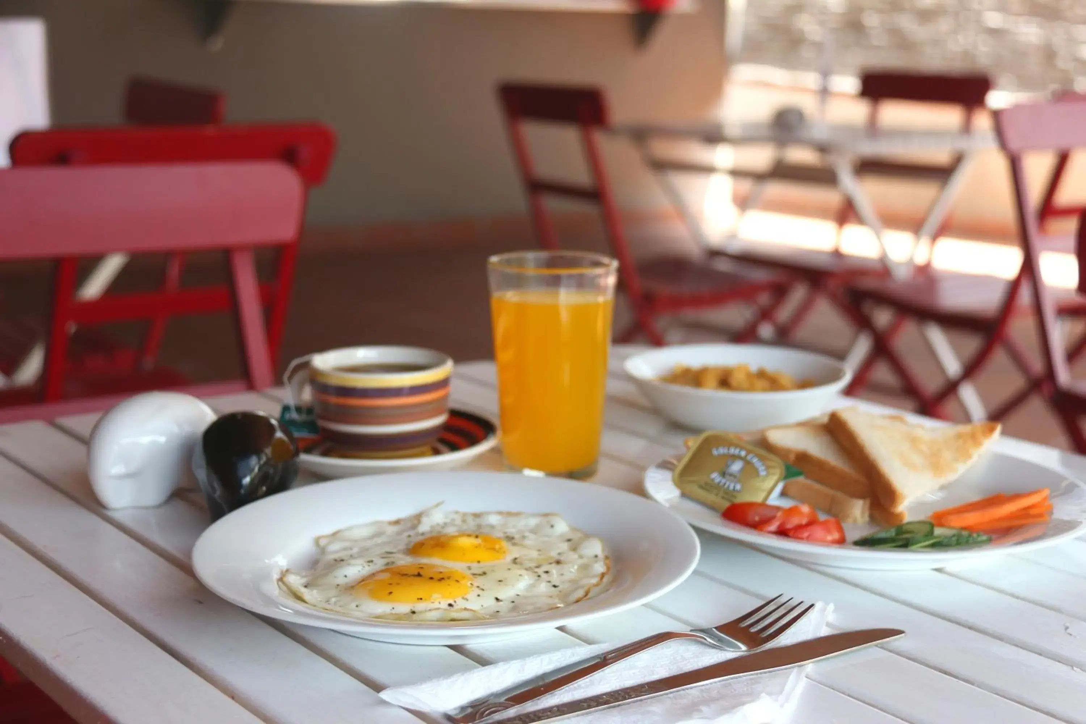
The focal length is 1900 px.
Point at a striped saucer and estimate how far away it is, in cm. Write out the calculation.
Location: (433, 456)
Edges: (303, 467), (496, 436)
Size in the image = sqrt((496 - 303)^2 + (467 - 436)^2) = 195 px
Real size: about 12.2 cm
Depth = focal length * real size / size in the image = 1900 * 12.2 / 195 = 118.9 cm
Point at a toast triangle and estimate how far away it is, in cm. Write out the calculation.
Location: (907, 453)
Edges: (837, 442), (979, 455)
Size in the image = sqrt((979 - 837)^2 + (455 - 442)^2) = 143 px
Real size: about 8.3 cm
Depth = focal length * real size / size in the image = 1900 * 8.3 / 143 = 110.3 cm
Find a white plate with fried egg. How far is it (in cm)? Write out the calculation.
Location: (444, 554)
Edges: (192, 558), (696, 549)
Size in the image = sqrt((696 - 192)^2 + (558 - 549)^2) = 504 px
Real size: about 26.2 cm
Depth = focal length * real size / size in the image = 1900 * 26.2 / 504 = 98.8 cm
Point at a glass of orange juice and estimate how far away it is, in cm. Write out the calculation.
Location: (552, 356)
Edges: (552, 252), (552, 473)
Size in the image = 473 - 252 = 221 px
Real size: about 13.7 cm
Depth = focal length * real size / size in the image = 1900 * 13.7 / 221 = 117.8 cm
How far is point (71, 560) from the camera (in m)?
1.012
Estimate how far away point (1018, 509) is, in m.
1.061
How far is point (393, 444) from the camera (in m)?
1.172
